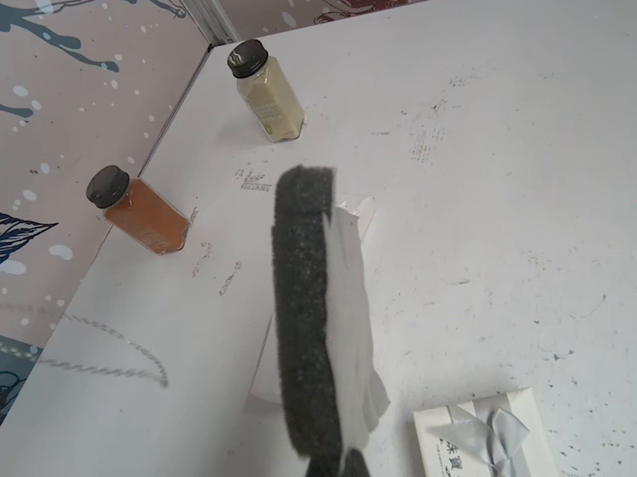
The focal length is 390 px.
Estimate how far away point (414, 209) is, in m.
0.363
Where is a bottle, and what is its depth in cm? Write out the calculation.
Pixel: (266, 91)
Edge pixels: (246, 102), (287, 80)
Apparent size = √((287 - 246)² + (102 - 80)²) = 47 px
Actual size ≈ 5.2 cm
Depth = focal length · actual size / apparent size = 390 · 5.2 / 47 = 43.1 cm
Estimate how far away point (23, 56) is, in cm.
47.6
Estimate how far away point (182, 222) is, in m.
0.461
